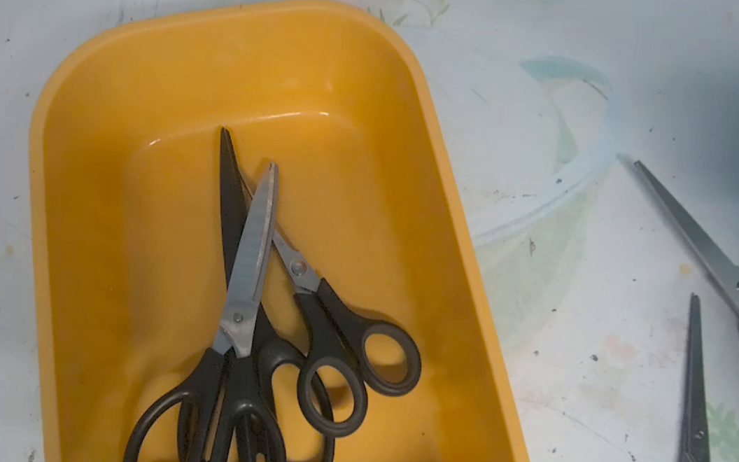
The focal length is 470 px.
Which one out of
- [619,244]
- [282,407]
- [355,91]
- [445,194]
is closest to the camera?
[445,194]

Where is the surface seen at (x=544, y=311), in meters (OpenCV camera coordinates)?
(0.090, 0.041, 0.255)

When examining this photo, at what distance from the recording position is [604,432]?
24.2cm

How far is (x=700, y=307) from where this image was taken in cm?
26.8

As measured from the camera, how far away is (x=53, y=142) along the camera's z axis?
181mm

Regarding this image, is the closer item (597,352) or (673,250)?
(597,352)

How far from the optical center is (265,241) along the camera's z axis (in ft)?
0.749

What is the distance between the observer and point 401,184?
0.762 feet

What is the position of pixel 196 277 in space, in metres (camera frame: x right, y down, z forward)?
(-0.089, 0.023, 0.230)

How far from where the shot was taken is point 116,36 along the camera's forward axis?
0.638ft

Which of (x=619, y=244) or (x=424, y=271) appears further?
(x=619, y=244)

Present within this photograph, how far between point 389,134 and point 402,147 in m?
0.015

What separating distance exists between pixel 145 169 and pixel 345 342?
13.5cm

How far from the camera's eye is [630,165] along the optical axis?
0.943ft

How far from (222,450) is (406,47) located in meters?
0.177

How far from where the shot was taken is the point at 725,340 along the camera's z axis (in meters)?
0.265

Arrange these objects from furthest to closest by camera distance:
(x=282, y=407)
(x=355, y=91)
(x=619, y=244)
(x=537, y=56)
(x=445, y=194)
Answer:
(x=537, y=56), (x=619, y=244), (x=355, y=91), (x=282, y=407), (x=445, y=194)

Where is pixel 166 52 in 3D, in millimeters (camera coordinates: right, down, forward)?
(-93, -75, 210)

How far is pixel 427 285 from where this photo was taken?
8.64 inches

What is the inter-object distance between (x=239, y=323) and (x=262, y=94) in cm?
11.3

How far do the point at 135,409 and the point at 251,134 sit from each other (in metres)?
0.142

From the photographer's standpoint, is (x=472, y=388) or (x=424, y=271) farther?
(x=424, y=271)

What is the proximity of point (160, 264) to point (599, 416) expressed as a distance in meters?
0.232
